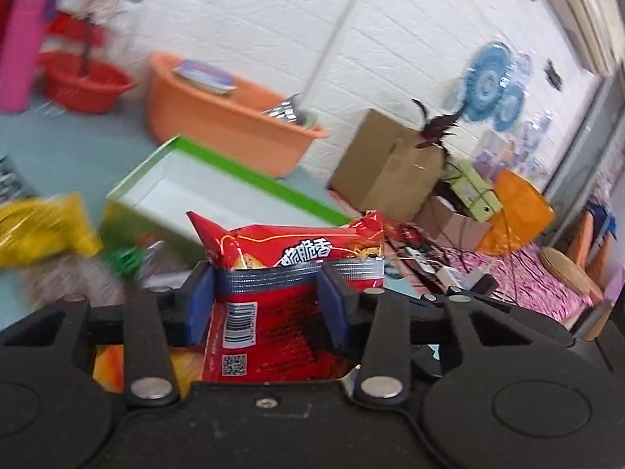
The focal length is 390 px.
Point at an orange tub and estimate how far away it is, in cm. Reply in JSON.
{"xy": [232, 126], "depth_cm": 59.0}
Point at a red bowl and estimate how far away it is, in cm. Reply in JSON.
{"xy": [95, 92], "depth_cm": 55.9}
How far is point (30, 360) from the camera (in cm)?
6.0
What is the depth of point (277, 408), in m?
0.056
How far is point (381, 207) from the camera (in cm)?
101.5
